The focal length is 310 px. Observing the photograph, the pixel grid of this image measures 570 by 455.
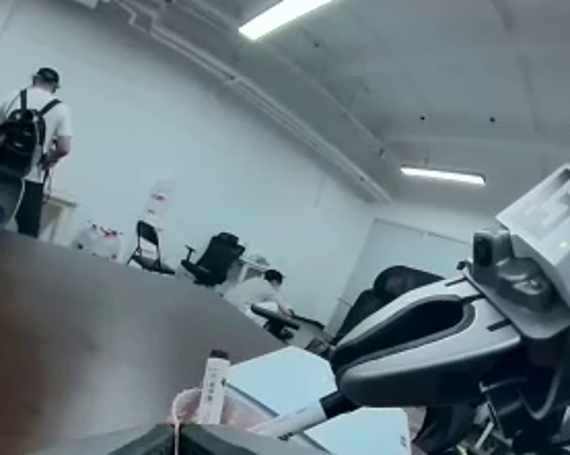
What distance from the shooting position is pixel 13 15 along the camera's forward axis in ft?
7.366

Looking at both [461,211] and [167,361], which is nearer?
[167,361]

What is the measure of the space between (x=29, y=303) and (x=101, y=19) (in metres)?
3.979

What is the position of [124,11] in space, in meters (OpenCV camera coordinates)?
(-1.685, -2.685, 3.067)

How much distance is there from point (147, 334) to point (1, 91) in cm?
364.7

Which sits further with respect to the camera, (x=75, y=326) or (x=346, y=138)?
(x=346, y=138)

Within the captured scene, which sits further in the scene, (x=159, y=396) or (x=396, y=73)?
(x=396, y=73)

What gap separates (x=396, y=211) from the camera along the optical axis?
6.069 metres

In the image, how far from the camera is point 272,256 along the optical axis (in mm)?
4968

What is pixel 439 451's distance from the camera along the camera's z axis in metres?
1.113

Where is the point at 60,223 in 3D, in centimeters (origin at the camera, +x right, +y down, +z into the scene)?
(-243.9, -11.4, 284.9)

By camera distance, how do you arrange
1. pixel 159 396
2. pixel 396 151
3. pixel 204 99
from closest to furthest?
pixel 159 396 → pixel 204 99 → pixel 396 151

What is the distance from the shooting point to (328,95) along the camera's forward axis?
380.5 centimetres

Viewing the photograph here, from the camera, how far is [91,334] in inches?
14.63

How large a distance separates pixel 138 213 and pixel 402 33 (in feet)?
11.990

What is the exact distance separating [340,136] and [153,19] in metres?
3.384

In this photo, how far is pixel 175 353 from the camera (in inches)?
18.11

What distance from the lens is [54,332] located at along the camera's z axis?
12.55 inches

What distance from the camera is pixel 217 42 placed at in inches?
146.44

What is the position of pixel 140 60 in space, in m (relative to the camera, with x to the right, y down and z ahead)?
(-1.571, -2.069, 3.285)

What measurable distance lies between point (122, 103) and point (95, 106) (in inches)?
12.52

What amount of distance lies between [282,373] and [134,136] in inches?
143.94

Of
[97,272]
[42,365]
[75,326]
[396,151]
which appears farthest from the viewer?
[396,151]
